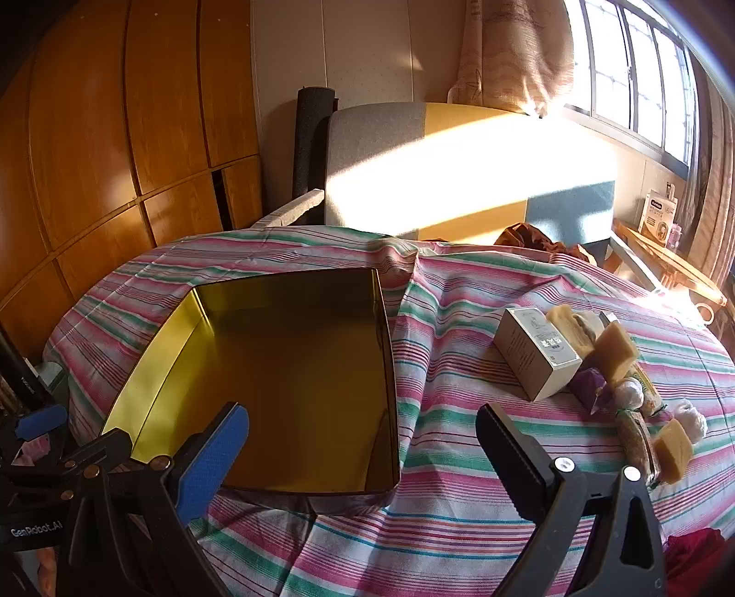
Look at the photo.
Q1. Distance of point <476, 99> from the lens?
A1. 77.7 cm

Q2. Checking: how far is point <276, 549> from my camera right now?
A2. 15.1 cm

Q3. Say the depth of point <456, 288>.
A3. 41.4 cm

Q4. what is distance between point <476, 99> and point <456, 288>
A4. 93.8 cm

